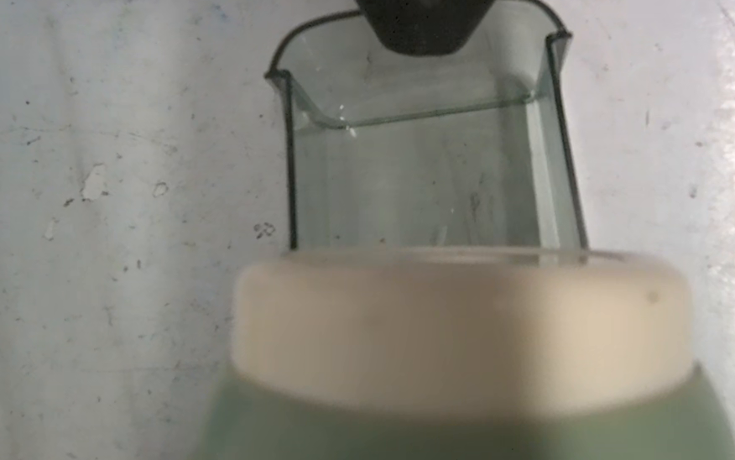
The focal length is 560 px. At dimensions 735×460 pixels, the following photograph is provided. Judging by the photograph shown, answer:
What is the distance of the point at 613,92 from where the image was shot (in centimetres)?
11.7

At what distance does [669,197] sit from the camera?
0.114m

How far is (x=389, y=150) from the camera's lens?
130mm

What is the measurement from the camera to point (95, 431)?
0.476 feet

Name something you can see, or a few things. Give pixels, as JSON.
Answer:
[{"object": "clear green-tinted tray", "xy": [426, 161]}]

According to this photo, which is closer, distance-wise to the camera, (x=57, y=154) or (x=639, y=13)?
(x=639, y=13)

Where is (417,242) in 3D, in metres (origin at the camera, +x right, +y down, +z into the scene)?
(0.012, 0.002, 0.127)

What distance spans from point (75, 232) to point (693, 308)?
0.143 meters

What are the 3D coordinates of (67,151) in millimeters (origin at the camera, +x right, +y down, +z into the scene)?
(-73, -19, 151)

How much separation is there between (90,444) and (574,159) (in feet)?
0.410

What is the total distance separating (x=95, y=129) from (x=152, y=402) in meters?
0.063

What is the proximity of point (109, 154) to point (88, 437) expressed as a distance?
6.1cm

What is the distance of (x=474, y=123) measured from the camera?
12.5 cm

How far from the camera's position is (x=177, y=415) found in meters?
0.140

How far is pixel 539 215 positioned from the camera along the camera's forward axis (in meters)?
0.120

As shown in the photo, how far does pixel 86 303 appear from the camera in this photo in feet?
0.483

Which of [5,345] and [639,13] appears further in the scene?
[5,345]
